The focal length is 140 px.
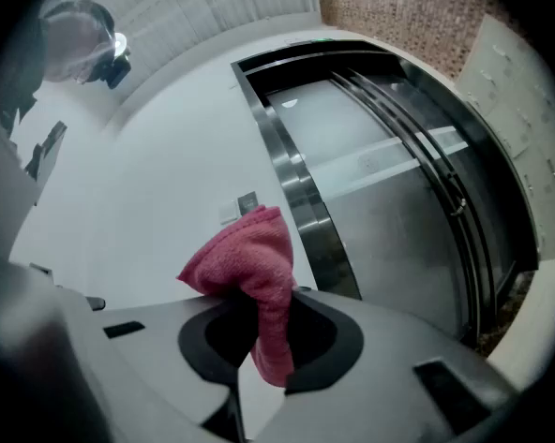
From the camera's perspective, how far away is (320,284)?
417 mm

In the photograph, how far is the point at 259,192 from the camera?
1.856 ft

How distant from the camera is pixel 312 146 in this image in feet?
2.551

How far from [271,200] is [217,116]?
78.2 cm

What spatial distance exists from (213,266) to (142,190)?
1178 mm

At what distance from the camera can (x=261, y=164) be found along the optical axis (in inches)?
23.57

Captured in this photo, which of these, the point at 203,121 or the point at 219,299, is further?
the point at 203,121

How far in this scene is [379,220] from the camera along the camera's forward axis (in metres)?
0.609

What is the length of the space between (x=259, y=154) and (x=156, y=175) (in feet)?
2.530

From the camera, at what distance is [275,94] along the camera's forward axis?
38.87 inches

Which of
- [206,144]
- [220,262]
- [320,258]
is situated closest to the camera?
[220,262]

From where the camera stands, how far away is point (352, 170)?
27.35 inches

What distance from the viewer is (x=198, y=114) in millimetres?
845

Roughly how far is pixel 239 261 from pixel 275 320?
0.049 m

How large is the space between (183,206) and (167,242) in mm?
202

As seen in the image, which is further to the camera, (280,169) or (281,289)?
(280,169)

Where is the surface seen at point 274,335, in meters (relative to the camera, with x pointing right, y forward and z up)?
(-0.002, 0.085, -0.081)

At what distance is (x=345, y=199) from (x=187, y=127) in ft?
3.972

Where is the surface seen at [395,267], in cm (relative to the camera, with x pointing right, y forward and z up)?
(54.9, 54.1, -22.3)

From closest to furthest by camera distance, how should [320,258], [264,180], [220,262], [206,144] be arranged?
1. [220,262]
2. [320,258]
3. [264,180]
4. [206,144]

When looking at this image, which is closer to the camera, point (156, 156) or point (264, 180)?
point (264, 180)

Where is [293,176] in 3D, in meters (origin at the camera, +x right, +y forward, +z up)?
(0.062, 0.510, 0.169)

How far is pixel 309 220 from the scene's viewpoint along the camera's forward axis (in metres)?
0.463
